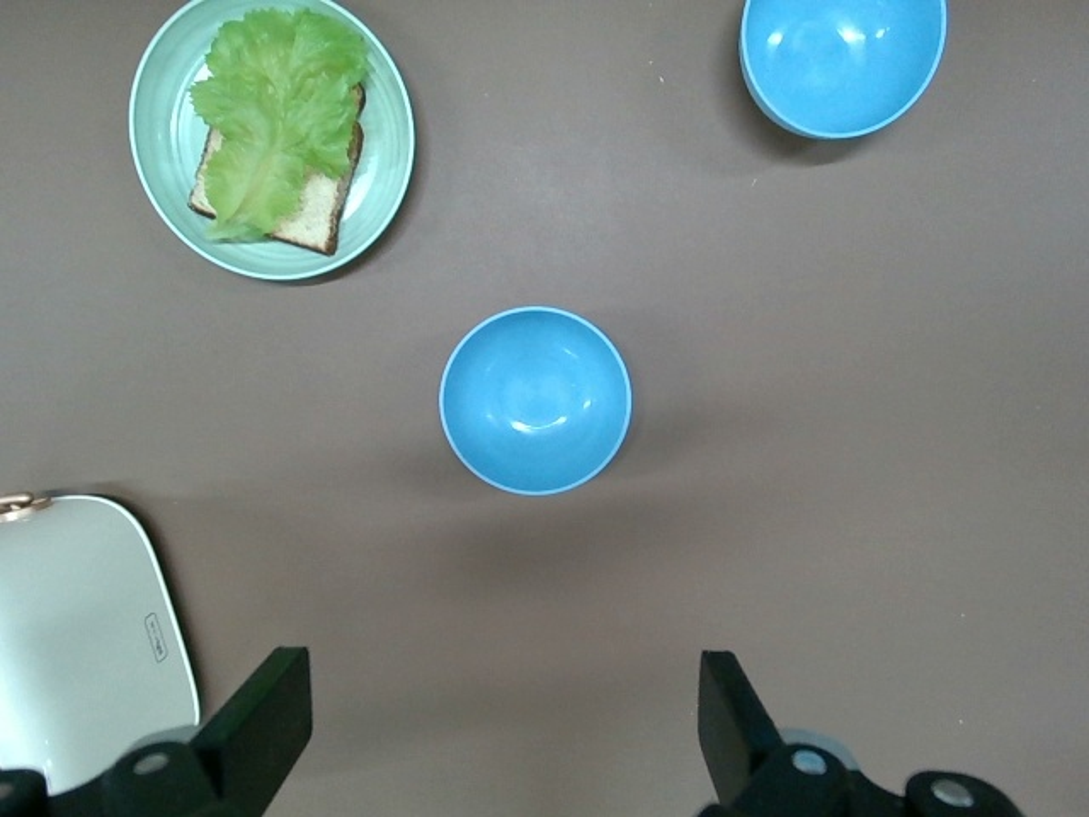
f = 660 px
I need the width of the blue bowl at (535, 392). 13.4 centimetres
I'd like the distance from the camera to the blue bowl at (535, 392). 49.7 centimetres
